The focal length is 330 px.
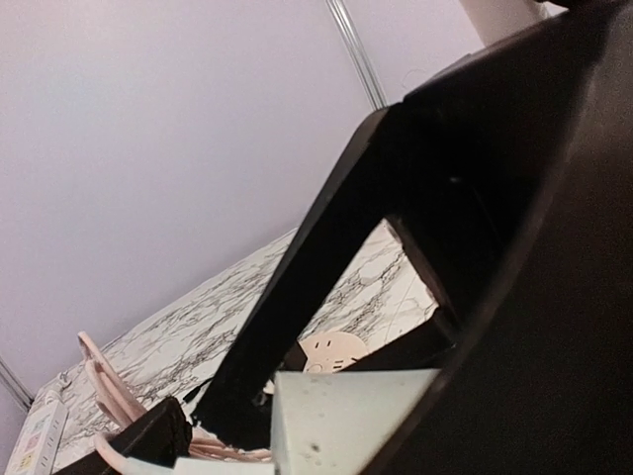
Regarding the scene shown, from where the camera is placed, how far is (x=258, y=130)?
745 millimetres

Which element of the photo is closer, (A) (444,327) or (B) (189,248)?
(A) (444,327)

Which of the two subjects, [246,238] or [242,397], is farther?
[246,238]

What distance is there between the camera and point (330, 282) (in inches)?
2.44

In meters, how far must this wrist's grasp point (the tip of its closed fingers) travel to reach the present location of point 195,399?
0.32

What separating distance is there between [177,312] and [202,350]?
8.41 inches

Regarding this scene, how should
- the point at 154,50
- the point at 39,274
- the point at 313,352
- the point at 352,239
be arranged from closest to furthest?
the point at 352,239 → the point at 313,352 → the point at 39,274 → the point at 154,50

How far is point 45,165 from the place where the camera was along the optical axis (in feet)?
1.73

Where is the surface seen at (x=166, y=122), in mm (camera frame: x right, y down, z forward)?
(-341, -266, 644)

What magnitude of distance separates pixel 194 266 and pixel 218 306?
0.646 feet

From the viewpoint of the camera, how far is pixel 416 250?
6.5 cm

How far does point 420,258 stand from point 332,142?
32.20 inches

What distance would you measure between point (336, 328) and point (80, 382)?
52.7 cm

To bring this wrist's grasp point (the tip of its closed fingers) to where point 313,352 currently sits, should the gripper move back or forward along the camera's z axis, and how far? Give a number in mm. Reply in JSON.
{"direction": "forward", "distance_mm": 207}

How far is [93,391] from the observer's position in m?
0.44

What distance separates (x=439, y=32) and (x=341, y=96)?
0.32 m

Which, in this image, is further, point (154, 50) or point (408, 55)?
point (408, 55)

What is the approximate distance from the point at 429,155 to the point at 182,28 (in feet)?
2.68

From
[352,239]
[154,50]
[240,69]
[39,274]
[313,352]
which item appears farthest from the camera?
[240,69]

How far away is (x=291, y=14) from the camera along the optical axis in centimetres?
73.4

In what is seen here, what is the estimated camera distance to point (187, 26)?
624mm

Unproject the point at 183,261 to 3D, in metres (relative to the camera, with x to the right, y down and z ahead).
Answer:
(-0.311, 0.039, 0.704)

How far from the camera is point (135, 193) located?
0.64 m

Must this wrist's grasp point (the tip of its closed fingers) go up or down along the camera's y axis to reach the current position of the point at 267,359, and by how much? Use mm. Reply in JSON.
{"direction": "up", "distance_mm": 31}

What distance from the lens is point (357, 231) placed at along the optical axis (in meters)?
0.06

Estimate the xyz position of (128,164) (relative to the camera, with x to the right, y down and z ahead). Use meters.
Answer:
(-0.416, -0.169, 0.619)

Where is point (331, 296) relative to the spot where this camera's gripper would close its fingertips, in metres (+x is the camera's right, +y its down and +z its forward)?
(0.011, 0.016, 0.347)
